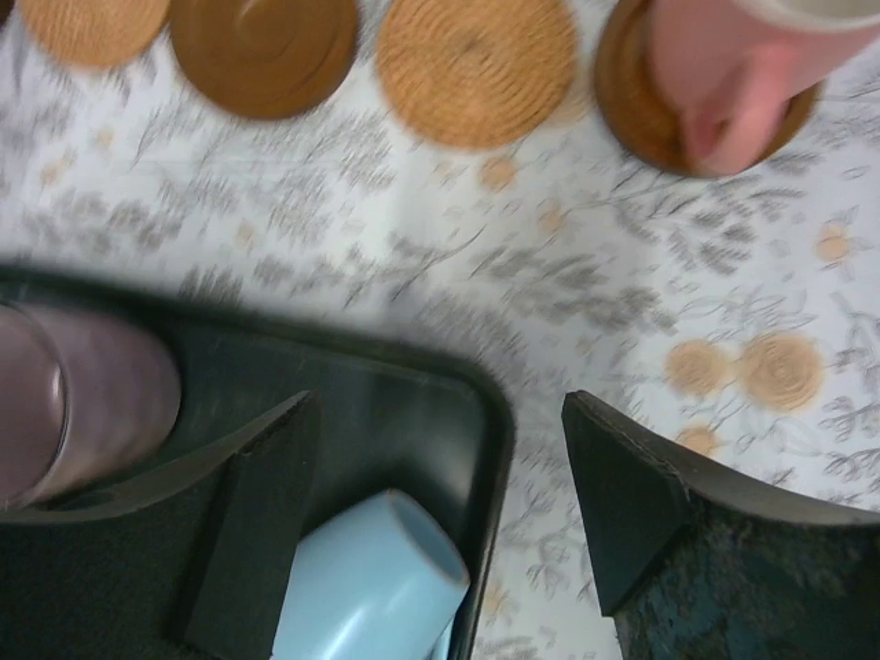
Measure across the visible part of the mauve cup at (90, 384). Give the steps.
Actual span ≈ 8.3 cm
Endpoints: (90, 311), (90, 480)
Span in pixels = 480 − 311 = 169 px
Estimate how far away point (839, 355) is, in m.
0.262
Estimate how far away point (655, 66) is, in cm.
25.8
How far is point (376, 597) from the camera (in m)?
0.222
